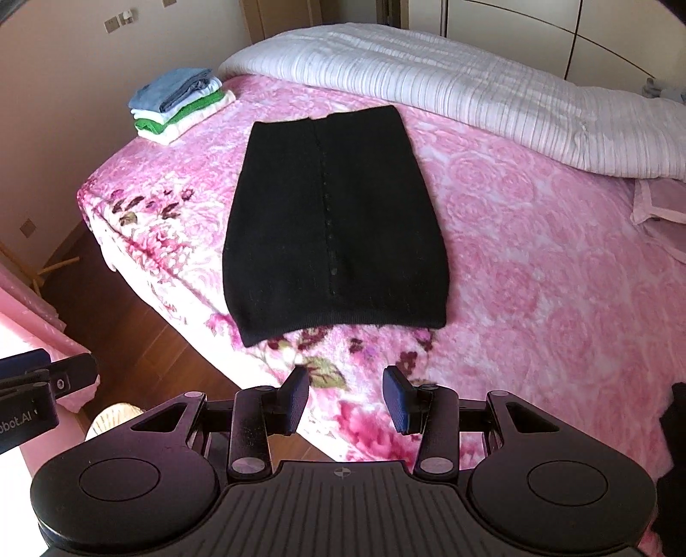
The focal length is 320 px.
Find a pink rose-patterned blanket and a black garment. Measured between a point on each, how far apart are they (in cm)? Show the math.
Pink rose-patterned blanket: pixel (568, 312), depth: about 48.0 cm
Black garment: pixel (334, 232), depth: about 57.1 cm
Difference across the image: about 44.8 cm
Depth difference = 57.1 - 48.0 = 9.1 cm
Straight-line distance = sqrt(difference across the image^2 + depth difference^2) = sqrt(44.8^2 + 9.1^2) = 45.7 cm
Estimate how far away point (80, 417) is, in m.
0.857
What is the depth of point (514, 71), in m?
0.800
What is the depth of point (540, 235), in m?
0.571
